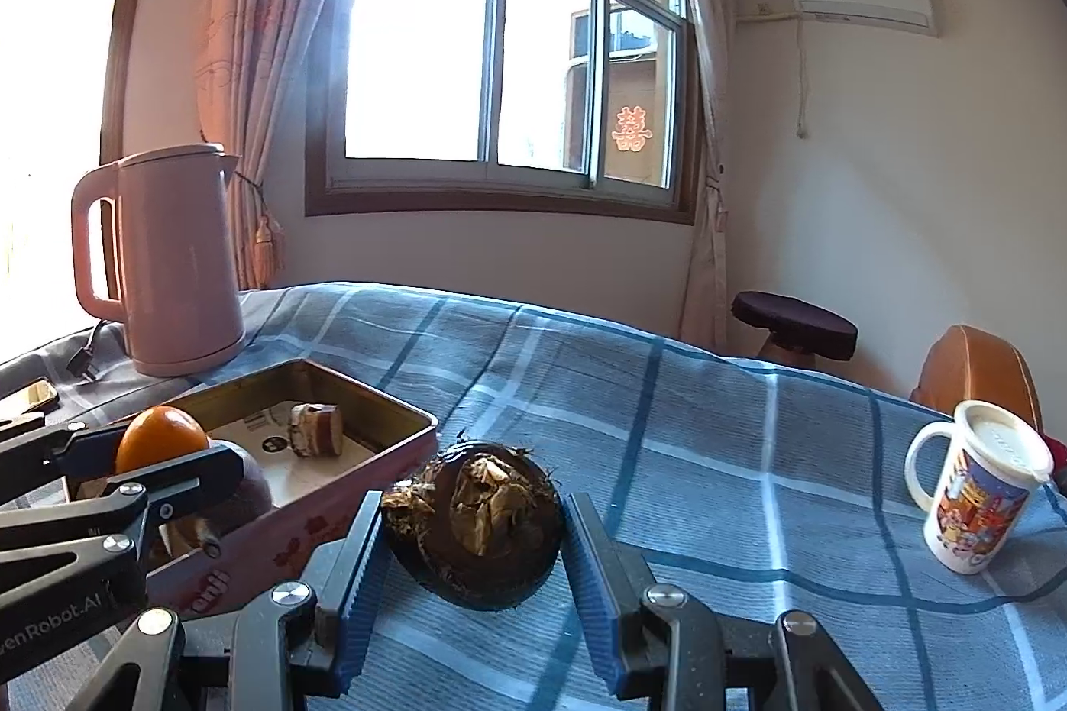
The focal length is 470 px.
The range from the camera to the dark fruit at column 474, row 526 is 10.1 cm.
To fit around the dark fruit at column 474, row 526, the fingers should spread 3.9 cm.
